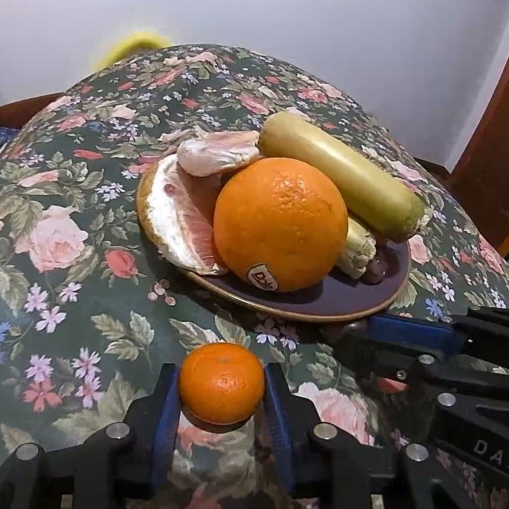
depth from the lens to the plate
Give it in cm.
about 16.6 cm
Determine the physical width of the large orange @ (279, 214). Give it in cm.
about 6.2 cm
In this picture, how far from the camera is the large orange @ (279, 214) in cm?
about 12.3 cm
